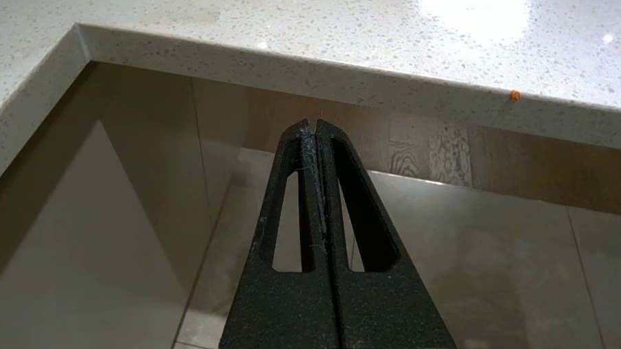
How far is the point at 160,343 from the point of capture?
81.2 centimetres

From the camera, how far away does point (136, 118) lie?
0.485 metres

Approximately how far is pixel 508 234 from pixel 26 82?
4.170ft

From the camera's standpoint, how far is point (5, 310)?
0.327m

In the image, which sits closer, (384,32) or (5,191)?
(5,191)

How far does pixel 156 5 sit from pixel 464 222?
113.4 cm

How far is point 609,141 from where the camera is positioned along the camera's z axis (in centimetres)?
33.6

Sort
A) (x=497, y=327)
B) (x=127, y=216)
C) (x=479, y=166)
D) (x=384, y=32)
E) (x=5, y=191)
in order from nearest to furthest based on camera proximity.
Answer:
1. (x=5, y=191)
2. (x=384, y=32)
3. (x=127, y=216)
4. (x=497, y=327)
5. (x=479, y=166)

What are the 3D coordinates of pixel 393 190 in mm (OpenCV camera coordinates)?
(244, 49, 1341)

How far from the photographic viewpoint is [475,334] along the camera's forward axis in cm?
108.9

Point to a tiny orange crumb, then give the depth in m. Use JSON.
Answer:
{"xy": [514, 95], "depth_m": 0.318}

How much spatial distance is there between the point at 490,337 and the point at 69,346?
0.951 metres

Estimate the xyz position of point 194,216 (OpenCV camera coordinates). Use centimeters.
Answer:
(-22.7, 8.2, 85.6)

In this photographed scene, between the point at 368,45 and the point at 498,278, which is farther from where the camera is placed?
the point at 498,278

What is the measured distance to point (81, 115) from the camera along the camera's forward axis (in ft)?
1.218

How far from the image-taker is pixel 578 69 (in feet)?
1.116

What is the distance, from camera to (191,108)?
685mm

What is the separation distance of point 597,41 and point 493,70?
0.109 metres
